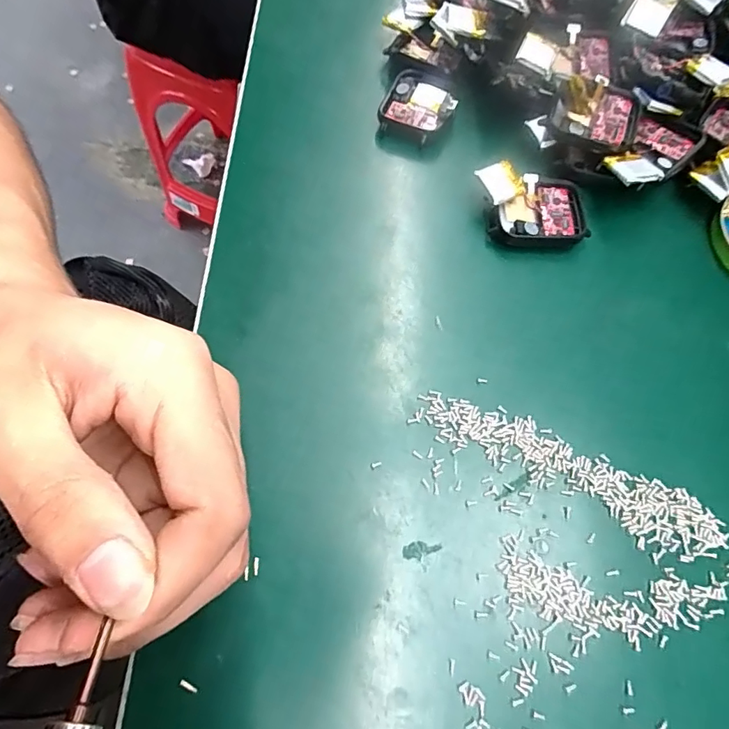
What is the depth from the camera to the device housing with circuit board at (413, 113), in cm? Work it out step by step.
Edge pixels: (431, 74), (406, 139)
Real size across the view: about 3.9 cm
Size in the image = sqrt((431 - 406)^2 + (139 - 74)^2) = 70 px
Focal length: about 490 px
Depth = focal length * real size / size in the image = 490 * 3.9 / 70 = 27.3 cm
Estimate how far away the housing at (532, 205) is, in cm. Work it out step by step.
Edge pixels: (486, 216), (585, 217)
Real size across the view: about 4.9 cm
Size in the image = sqrt((585 - 486)^2 + (217 - 216)^2) = 99 px
Depth = focal length * real size / size in the image = 490 * 4.9 / 99 = 24.3 cm
